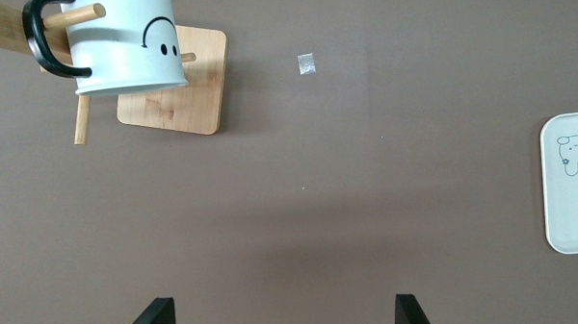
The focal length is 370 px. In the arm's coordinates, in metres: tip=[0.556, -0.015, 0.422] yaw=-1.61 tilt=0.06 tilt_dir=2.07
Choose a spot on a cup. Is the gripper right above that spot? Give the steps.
Cup: pixel (125, 51)
Where the gripper would land: (319, 170)
Gap right in the picture: about -0.146 m
Gap up in the picture: about 0.139 m
Picture right, in the arm's axes = (cos(yaw), sin(yaw)) = (cos(-1.61), sin(-1.61)) = (-0.039, -0.999)
Picture up, in the arm's axes = (-sin(yaw), cos(yaw)) = (0.999, -0.039)
Move = gap right * picture right + gap up * picture up = -0.146 * (-0.039, -0.999) + 0.139 * (0.999, -0.039) = (0.145, 0.140) m
New position = tip + move = (0.556, -0.015) + (0.145, 0.140) = (0.701, 0.125) m
Length of the move = sqrt(0.145^2 + 0.140^2) = 0.202 m
Lined up (within 0.02 m)? 0.202 >= 0.02, so no
